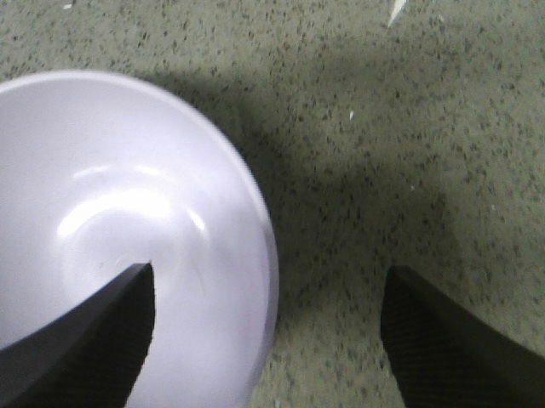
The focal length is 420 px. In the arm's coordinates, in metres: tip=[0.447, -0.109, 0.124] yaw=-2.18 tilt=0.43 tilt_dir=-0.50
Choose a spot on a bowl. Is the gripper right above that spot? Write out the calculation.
Bowl: pixel (120, 178)
Where the gripper would land: (272, 288)
Gap right in the image ≈ -0.067 m
Gap up in the image ≈ 0.037 m
Image right, in the arm's axes = (cos(yaw), sin(yaw)) = (cos(-2.18), sin(-2.18)) = (-0.572, -0.820)
Image up, in the arm's axes = (-sin(yaw), cos(yaw)) = (0.820, -0.572)
Move = gap right × image right + gap up × image up = -0.067 × (-0.572, -0.820) + 0.037 × (0.820, -0.572) = (0.069, 0.034) m
Target = tip + move = (0.447, -0.109) + (0.069, 0.034) = (0.516, -0.075) m
Distance to move = √(0.069² + 0.034²) = 0.077 m
Lined up (within 0.02 m)? 0.077 ≥ 0.02, so no
